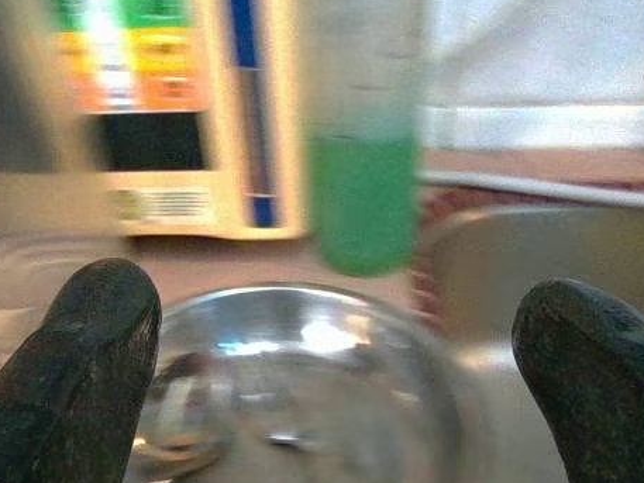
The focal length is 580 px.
As the crow flies, the bowl near (299, 430) to point (402, 482) is 5 centimeters.
Ranking point (62, 461) and the bowl near (299, 430) by depth, the farther comes out as the bowl near (299, 430).
In this photo, of point (457, 176) and point (240, 475), the one closer to the camera is point (240, 475).
Between point (539, 14) and point (402, 482), the one that lies farther from the camera is point (539, 14).
Point (151, 78) appears at a camera distance of 28 centimeters.
The real-world distance between point (457, 176) and point (240, 475) is approximately 28 centimeters.
